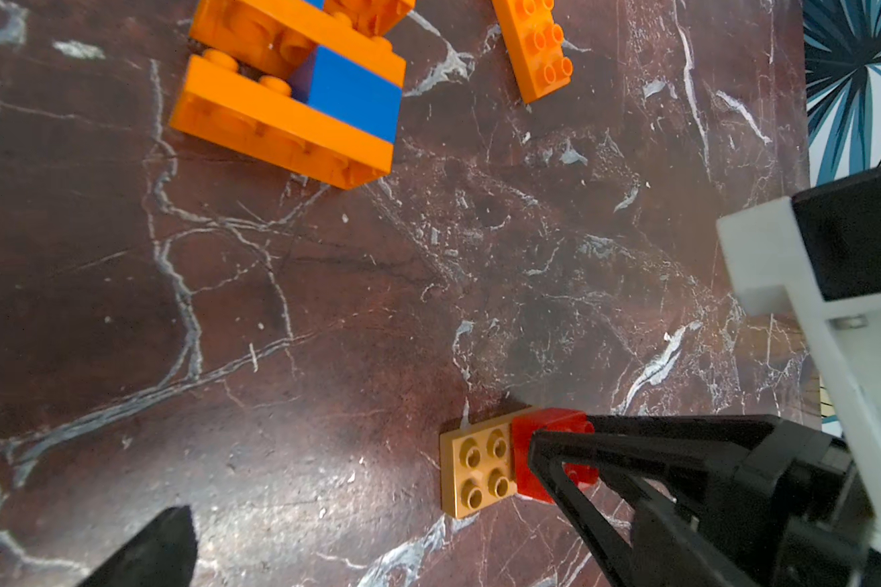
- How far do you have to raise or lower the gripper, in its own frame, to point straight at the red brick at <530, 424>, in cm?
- Down 6.4 centimeters.
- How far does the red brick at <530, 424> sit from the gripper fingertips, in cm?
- Around 12.4 centimeters.
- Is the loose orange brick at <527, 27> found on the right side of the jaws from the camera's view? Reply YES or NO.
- YES.
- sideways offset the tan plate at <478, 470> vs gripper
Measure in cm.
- Right 3.0 centimeters.
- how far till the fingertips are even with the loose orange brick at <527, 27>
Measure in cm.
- Around 19.4 centimeters.
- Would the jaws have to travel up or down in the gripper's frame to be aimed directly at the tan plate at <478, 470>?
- Down.
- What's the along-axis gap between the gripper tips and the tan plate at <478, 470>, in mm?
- Around 77 millimeters.
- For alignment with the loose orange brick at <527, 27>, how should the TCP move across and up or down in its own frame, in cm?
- Right 6.0 centimeters, then up 8.7 centimeters.
